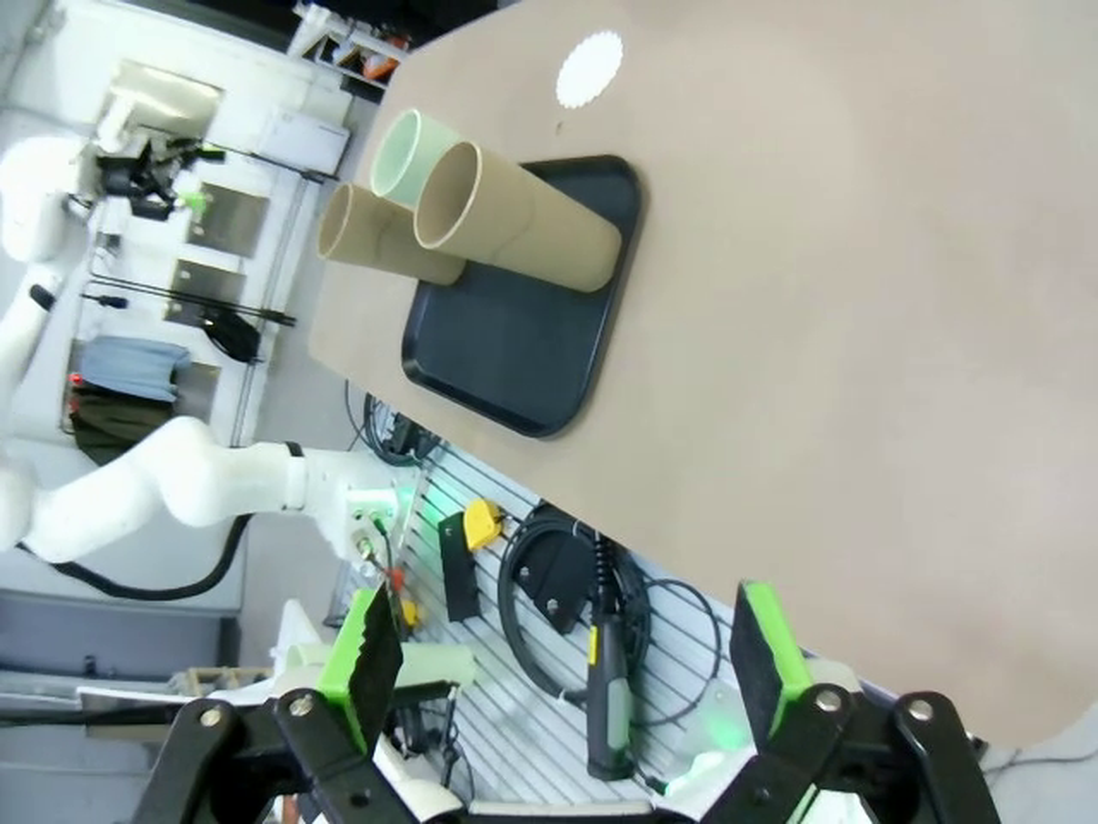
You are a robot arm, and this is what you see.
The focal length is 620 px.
range to the green cup at (405,141) (cm)	53
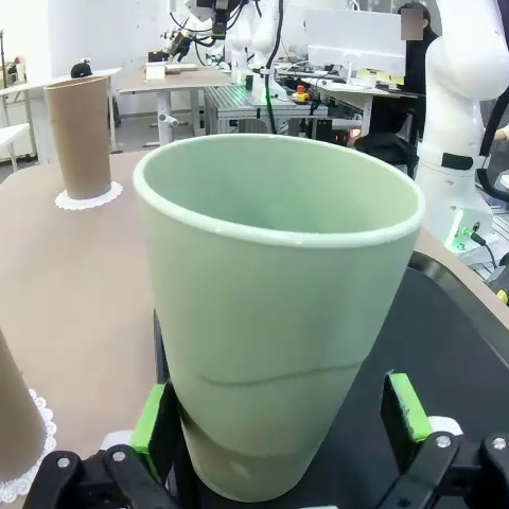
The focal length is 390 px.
range to the mint green cup at (281,238) (cm)	8
